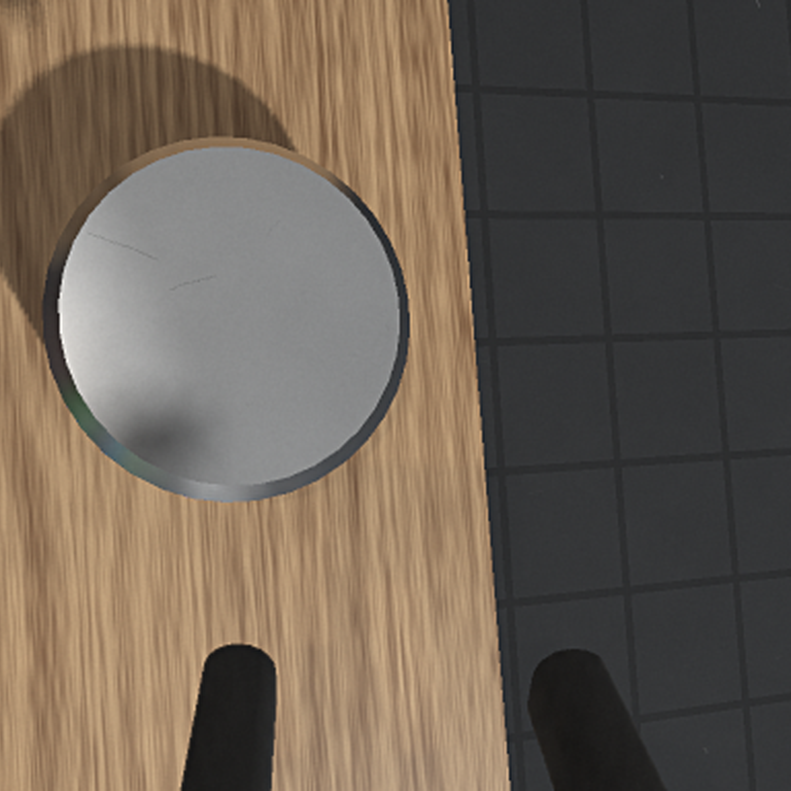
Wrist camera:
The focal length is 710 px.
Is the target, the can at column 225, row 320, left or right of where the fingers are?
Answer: left
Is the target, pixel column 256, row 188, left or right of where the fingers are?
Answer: left
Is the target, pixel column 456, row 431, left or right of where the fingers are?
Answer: right
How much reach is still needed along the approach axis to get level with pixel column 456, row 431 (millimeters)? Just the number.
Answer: 126
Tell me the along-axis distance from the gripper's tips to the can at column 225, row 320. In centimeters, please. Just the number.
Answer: 9
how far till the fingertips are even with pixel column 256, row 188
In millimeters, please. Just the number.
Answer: 109
